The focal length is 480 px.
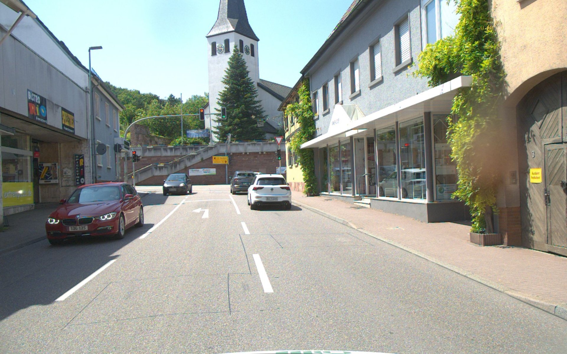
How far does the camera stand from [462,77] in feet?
30.8

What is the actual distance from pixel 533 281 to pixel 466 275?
0.92m

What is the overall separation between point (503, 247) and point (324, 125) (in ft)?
51.9

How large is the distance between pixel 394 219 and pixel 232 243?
5.57m

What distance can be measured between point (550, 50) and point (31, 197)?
20557mm

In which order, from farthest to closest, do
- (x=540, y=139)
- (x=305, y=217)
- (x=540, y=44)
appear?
(x=305, y=217), (x=540, y=139), (x=540, y=44)

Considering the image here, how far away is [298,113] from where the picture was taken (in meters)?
26.5

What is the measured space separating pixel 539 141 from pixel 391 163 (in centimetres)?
869

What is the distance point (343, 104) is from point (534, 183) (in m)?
12.5

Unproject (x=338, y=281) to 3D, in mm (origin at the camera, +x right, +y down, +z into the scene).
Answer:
(719, 1473, 6831)

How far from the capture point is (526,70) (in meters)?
8.54

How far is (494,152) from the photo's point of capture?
9375mm

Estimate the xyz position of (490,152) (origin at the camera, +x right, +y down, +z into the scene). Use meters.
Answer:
(3.99, -0.41, 9.39)

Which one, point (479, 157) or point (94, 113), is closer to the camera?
point (479, 157)

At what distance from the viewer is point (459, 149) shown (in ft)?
32.2

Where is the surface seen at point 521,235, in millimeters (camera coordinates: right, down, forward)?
(4544, 1142, 9301)

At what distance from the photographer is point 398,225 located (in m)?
12.9

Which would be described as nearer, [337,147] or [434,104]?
[434,104]

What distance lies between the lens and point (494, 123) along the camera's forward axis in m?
9.36

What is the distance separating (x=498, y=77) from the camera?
9320 millimetres

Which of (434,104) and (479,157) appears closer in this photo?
(479,157)

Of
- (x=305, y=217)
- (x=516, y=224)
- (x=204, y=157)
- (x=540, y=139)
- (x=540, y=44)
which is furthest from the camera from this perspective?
(x=204, y=157)

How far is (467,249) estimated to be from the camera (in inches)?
360
